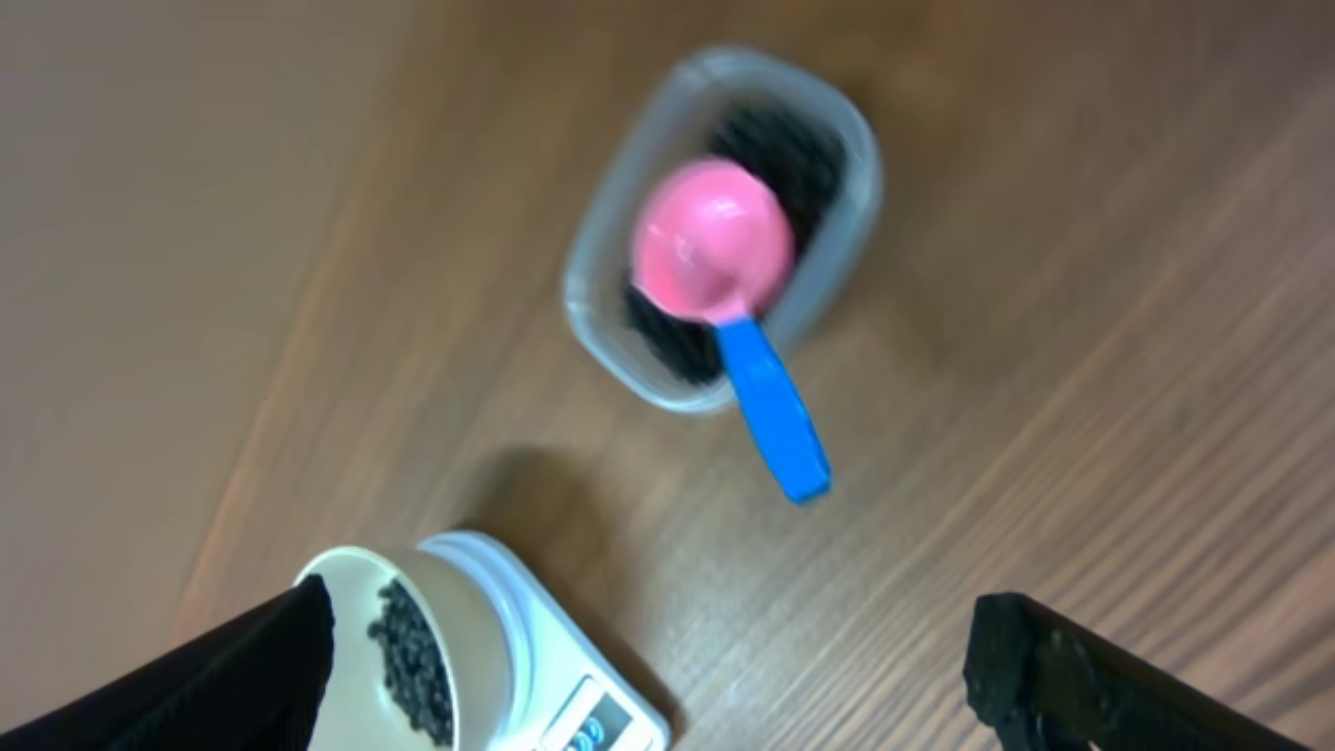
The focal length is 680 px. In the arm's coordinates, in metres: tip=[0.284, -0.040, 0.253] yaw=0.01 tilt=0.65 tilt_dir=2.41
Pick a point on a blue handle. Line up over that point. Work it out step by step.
Blue handle: pixel (781, 426)
Going straight down, the gripper lands at: (936, 443)
Error right in the picture: about -0.048 m
Error up in the picture: about 0.012 m
Picture right, in the arm's axes = (cos(yaw), sin(yaw)) = (cos(0.01), sin(0.01)) = (1.000, 0.010)
Picture up, in the arm's axes = (-sin(yaw), cos(yaw)) = (-0.010, 1.000)
Move = error right * picture right + error up * picture up = -0.048 * (1.000, 0.010) + 0.012 * (-0.010, 1.000) = (-0.048, 0.012) m
Goal = tip + move = (0.284, -0.040) + (-0.048, 0.012) = (0.236, -0.028) m
Distance to move = sqrt((-0.048)^2 + 0.012^2) = 0.049 m
Already lined up (within 0.02 m)? 0.049 >= 0.02, so no
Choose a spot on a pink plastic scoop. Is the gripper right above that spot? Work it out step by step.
Pink plastic scoop: pixel (712, 257)
Going straight down, the gripper lands at: (936, 443)
Error right in the picture: about -0.093 m
Error up in the picture: about 0.089 m
Picture right, in the arm's axes = (cos(yaw), sin(yaw)) = (cos(0.01), sin(0.01)) = (1.000, 0.010)
Picture up, in the arm's axes = (-sin(yaw), cos(yaw)) = (-0.010, 1.000)
Move = error right * picture right + error up * picture up = -0.093 * (1.000, 0.010) + 0.089 * (-0.010, 1.000) = (-0.094, 0.088) m
Goal = tip + move = (0.284, -0.040) + (-0.094, 0.088) = (0.190, 0.048) m
Distance to move = sqrt((-0.094)^2 + 0.088^2) = 0.129 m
Lined up (within 0.02 m)? 0.129 >= 0.02, so no
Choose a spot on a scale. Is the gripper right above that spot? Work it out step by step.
Scale: pixel (576, 708)
Going straight down, the gripper lands at: (936, 443)
Error right in the picture: about -0.202 m
Error up in the picture: about -0.172 m
Picture right, in the arm's axes = (cos(yaw), sin(yaw)) = (cos(0.01), sin(0.01)) = (1.000, 0.010)
Picture up, in the arm's axes = (-sin(yaw), cos(yaw)) = (-0.010, 1.000)
Move = error right * picture right + error up * picture up = -0.202 * (1.000, 0.010) + (-0.172) * (-0.010, 1.000) = (-0.200, -0.174) m
Goal = tip + move = (0.284, -0.040) + (-0.200, -0.174) = (0.084, -0.214) m
Distance to move = sqrt((-0.200)^2 + (-0.174)^2) = 0.265 m
Lined up (within 0.02 m)? 0.265 >= 0.02, so no
